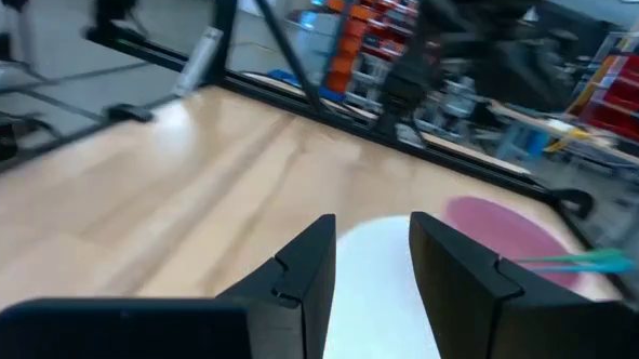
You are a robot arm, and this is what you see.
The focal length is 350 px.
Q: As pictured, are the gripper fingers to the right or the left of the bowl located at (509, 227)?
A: left
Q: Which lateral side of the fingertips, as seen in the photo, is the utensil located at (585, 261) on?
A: right
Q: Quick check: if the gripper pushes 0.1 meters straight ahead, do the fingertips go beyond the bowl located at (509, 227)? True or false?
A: false
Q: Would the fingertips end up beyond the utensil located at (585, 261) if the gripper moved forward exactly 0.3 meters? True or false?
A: true
